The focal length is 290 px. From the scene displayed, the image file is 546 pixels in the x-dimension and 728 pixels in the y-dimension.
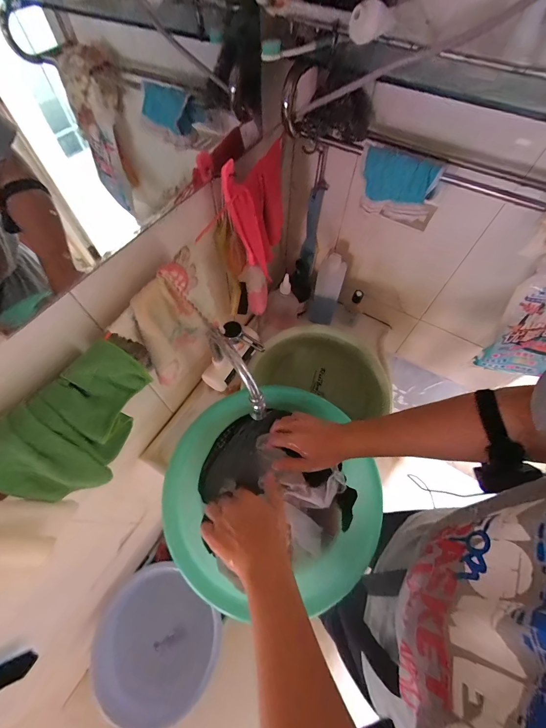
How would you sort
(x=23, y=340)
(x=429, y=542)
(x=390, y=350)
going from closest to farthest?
(x=23, y=340), (x=429, y=542), (x=390, y=350)

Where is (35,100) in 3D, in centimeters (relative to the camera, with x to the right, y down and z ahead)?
(-87.1, -96.8, 107.3)

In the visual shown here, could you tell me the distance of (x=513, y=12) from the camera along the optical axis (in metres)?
0.296

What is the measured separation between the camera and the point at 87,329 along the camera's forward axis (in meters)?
0.350

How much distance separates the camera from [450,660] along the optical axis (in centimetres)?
25.8

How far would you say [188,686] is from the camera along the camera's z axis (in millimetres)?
752

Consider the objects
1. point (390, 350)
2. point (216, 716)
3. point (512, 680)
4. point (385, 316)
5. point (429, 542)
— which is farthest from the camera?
point (216, 716)

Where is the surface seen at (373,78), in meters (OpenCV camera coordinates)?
(0.115, -0.328, 0.335)

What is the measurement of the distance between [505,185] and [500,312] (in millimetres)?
279

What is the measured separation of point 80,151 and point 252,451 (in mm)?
1495

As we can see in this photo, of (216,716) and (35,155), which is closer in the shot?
(216,716)

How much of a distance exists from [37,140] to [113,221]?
40.7 cm

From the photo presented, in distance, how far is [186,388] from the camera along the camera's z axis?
649 mm

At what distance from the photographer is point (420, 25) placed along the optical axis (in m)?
0.350

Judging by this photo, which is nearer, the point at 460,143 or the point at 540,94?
the point at 540,94

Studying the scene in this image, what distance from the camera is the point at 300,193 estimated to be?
612mm

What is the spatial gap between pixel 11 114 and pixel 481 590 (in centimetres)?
182.8

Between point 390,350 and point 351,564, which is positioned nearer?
point 351,564

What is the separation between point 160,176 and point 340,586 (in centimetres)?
97.1

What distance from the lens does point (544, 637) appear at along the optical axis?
0.197m

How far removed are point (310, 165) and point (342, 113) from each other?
0.501 ft

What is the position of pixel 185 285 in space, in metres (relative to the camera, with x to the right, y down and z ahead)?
(-0.117, -0.105, 0.390)

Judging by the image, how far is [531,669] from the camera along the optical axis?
0.201 metres
